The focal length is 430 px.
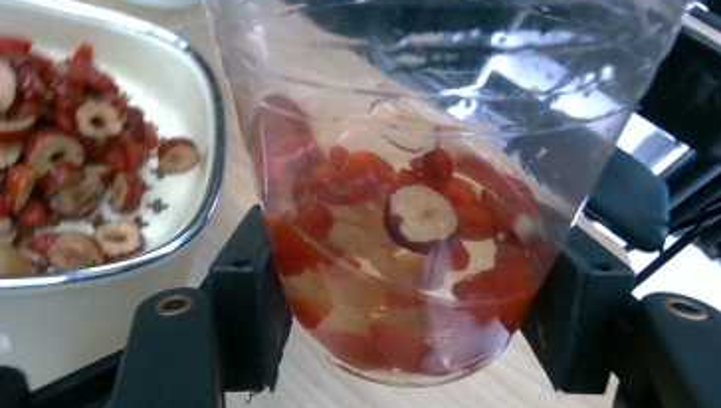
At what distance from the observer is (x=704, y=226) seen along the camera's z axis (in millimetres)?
935

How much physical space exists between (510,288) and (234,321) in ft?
0.153

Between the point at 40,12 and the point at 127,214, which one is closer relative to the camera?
the point at 127,214

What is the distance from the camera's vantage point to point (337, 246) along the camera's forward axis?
66 millimetres

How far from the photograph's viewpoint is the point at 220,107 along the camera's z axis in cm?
17.9

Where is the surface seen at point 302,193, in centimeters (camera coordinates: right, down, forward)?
(-0.9, -0.2, 6.4)

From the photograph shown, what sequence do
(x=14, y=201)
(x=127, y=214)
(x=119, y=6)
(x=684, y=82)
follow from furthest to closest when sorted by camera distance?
(x=684, y=82) → (x=119, y=6) → (x=127, y=214) → (x=14, y=201)

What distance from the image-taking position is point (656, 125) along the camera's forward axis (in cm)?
83.6

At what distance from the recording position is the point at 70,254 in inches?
5.13

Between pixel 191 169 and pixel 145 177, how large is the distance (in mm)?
18

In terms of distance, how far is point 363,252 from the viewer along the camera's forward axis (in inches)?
2.58

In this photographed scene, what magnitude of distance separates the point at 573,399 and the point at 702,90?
0.751 m

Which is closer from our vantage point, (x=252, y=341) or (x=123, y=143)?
(x=252, y=341)

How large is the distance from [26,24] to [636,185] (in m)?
1.210

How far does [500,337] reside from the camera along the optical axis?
3.18 inches

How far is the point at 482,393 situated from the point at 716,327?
0.830 ft

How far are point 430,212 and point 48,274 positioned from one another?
0.335ft

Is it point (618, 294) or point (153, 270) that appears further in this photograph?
point (153, 270)

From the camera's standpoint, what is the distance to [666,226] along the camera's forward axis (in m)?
0.975

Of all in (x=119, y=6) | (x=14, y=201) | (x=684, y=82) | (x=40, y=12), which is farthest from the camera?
(x=684, y=82)

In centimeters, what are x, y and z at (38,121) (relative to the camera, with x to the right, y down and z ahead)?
(-10.5, -2.7, 13.8)

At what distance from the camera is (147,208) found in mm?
162

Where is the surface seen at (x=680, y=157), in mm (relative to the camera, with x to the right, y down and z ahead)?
(1203, -175, 1623)
